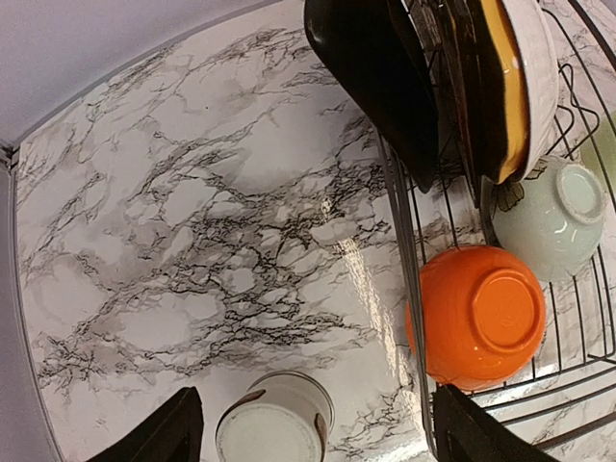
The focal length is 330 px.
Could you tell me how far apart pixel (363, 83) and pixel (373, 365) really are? 0.209 metres
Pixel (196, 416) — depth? 0.090 metres
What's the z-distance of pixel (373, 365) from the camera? 0.250 metres
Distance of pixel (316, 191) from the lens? 0.291 metres
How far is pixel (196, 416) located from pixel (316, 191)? 0.228 metres
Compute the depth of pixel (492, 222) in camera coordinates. 0.258 metres
